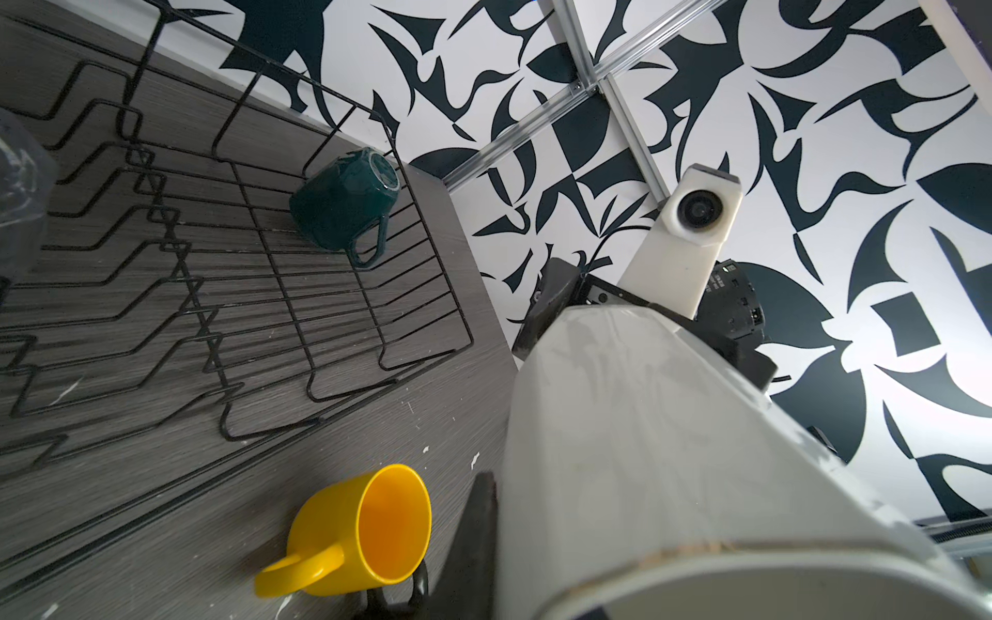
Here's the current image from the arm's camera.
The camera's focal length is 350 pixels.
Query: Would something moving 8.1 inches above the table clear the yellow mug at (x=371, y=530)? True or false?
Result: true
